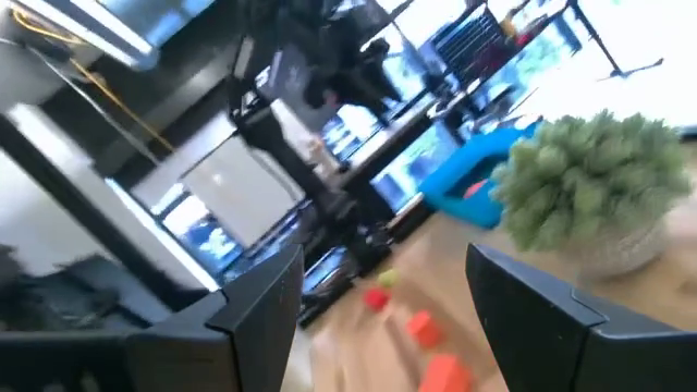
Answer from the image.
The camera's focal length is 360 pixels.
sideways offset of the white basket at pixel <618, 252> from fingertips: right by 0.206 meters
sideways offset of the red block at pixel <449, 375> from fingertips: right by 0.076 meters
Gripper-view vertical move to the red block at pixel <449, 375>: down
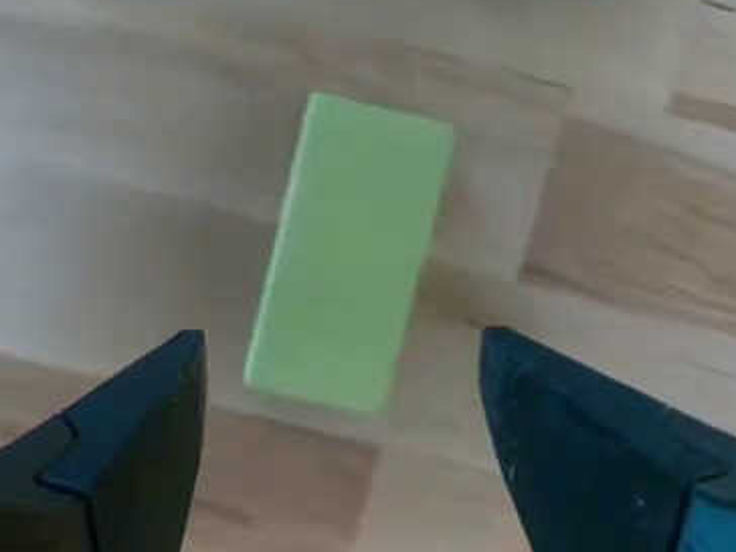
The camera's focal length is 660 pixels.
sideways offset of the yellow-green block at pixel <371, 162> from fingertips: right by 0.006 meters
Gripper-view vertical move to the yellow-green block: up
